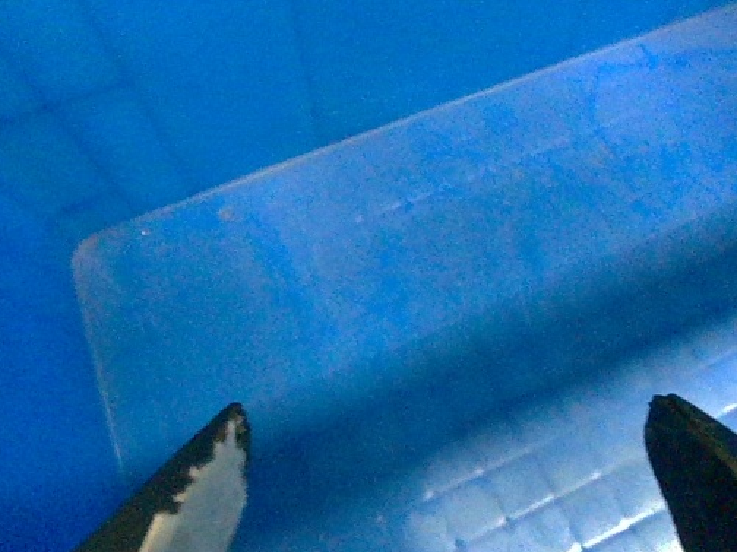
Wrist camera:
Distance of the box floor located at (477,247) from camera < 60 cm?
yes

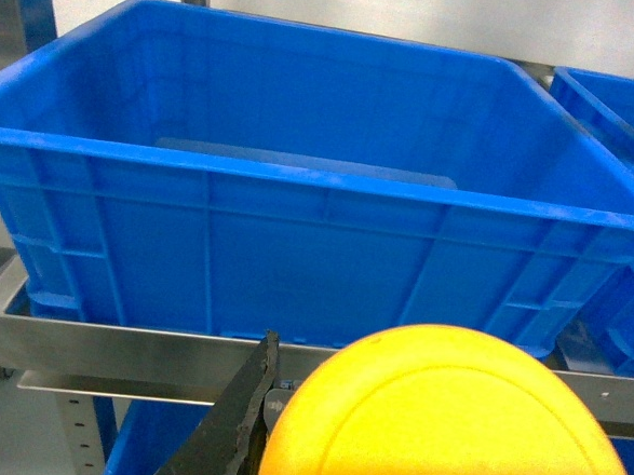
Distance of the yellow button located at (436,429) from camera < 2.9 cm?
no

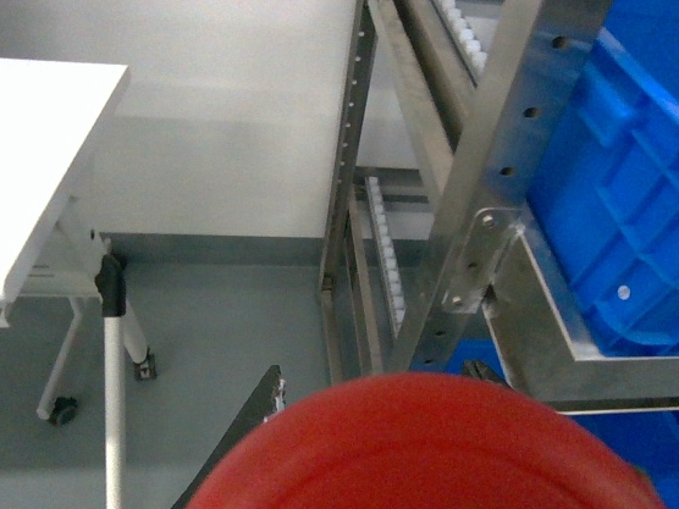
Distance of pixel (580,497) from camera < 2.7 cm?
no

